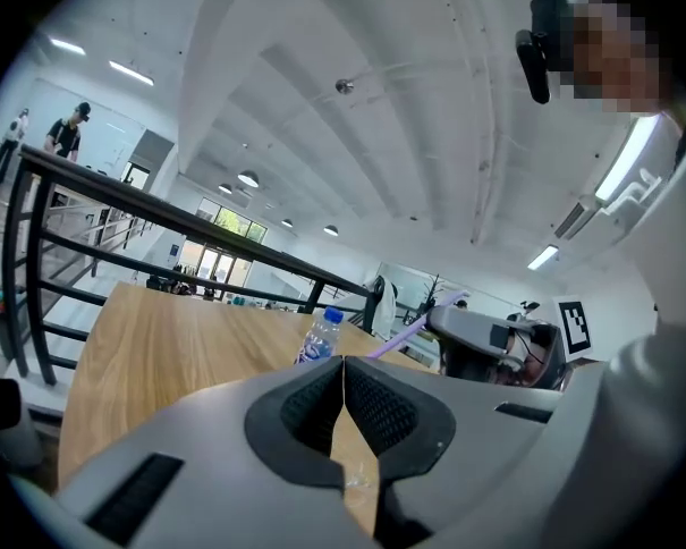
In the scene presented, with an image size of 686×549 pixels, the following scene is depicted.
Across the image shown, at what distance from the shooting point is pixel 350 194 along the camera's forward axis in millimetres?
5176

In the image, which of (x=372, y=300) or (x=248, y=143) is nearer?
(x=372, y=300)

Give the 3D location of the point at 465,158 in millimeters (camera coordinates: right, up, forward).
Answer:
(2137, 2033, 2280)

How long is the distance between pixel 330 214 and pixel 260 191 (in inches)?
117.26

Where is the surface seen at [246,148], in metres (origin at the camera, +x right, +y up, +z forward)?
(-2.630, 3.484, 3.698)

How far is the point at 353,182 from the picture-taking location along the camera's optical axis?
452.1 centimetres

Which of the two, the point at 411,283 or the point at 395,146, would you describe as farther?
the point at 411,283

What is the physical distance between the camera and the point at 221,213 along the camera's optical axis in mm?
5635

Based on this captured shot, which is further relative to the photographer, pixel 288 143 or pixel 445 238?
pixel 445 238

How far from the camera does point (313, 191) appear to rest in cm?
546.5

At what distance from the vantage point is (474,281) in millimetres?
4079

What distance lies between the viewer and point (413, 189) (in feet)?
12.886

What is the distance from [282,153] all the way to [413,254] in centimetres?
474.5

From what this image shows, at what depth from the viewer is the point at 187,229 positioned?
0.486 metres

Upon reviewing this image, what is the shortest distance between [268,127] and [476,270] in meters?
6.479

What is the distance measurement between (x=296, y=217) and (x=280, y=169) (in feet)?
9.388

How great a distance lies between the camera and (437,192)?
353.2 centimetres
